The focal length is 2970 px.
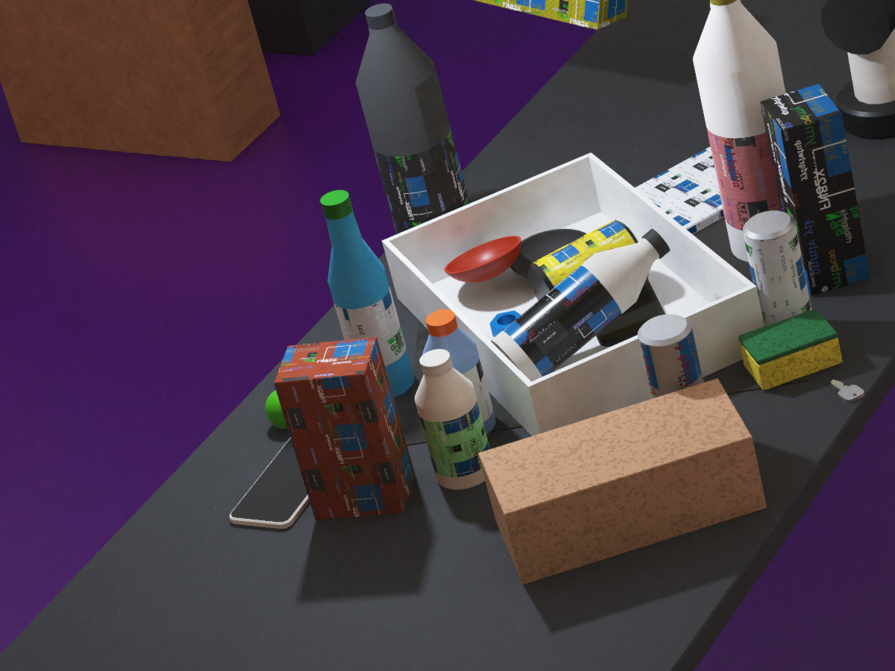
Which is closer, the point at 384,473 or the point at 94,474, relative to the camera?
the point at 384,473

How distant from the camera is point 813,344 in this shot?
295.5cm

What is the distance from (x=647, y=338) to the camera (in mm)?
2847

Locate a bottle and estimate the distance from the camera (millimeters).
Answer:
[408,125], 3204 millimeters

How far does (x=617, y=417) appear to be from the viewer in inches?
111.67

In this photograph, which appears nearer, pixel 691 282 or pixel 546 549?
pixel 546 549

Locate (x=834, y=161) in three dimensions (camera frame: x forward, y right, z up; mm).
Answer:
(3021, 394, 177)

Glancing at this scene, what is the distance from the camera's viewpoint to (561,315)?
3.023 meters

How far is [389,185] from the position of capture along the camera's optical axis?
325.9cm

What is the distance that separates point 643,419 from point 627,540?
0.120 metres

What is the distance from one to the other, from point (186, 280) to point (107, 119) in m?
0.574

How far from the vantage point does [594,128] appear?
3.514 m

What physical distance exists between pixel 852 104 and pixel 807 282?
13.33 inches

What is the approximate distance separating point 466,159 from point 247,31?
1.677 feet

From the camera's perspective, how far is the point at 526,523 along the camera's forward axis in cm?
275.3

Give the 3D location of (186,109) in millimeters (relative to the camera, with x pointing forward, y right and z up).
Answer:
(5489, -482, 419)

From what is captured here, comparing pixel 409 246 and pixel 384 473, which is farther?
pixel 409 246

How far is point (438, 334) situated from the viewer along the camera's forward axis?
9.703 feet
